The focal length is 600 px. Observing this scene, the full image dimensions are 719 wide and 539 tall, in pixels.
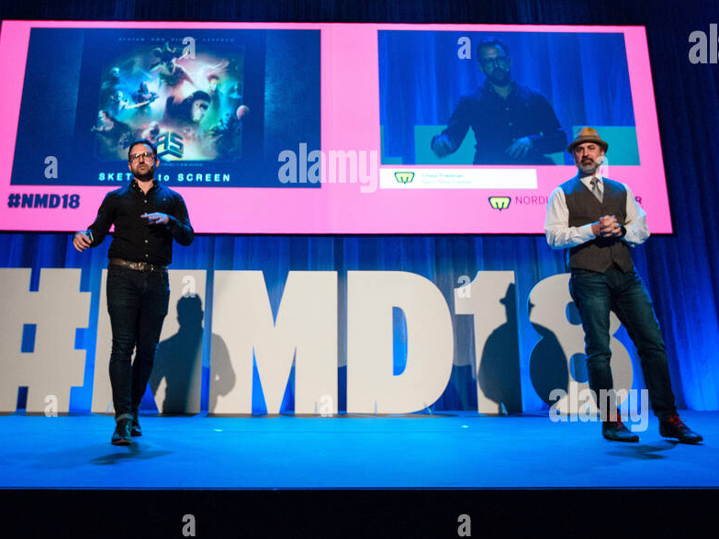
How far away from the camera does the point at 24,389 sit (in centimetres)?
507

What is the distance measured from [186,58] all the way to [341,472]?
436cm

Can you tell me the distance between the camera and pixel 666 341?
5573 mm

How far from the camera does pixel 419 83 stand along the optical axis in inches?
219

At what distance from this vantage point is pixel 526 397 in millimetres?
5405

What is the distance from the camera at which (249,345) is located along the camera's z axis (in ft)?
16.6

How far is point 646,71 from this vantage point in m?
5.69

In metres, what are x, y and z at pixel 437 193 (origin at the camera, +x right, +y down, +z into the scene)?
(0.67, -0.67, 5.27)

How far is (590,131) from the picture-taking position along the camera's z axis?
129 inches

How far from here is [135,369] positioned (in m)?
3.15

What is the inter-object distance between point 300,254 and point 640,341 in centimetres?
307

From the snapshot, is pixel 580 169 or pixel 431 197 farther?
pixel 431 197

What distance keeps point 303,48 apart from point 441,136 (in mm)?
1537

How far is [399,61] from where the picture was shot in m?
5.58

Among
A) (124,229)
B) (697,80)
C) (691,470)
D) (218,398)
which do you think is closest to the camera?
(691,470)

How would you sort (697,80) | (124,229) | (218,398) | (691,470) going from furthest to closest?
(697,80) → (218,398) → (124,229) → (691,470)

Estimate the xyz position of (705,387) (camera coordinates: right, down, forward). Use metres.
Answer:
(3.02, 1.02, 5.59)

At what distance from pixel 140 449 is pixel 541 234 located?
371 cm

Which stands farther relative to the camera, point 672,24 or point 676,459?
point 672,24

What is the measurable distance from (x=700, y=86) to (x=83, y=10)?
621 cm

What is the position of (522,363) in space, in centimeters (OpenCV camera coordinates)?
(143, 81, 551)

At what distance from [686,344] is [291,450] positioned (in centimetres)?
423

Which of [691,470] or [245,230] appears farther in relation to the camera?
[245,230]
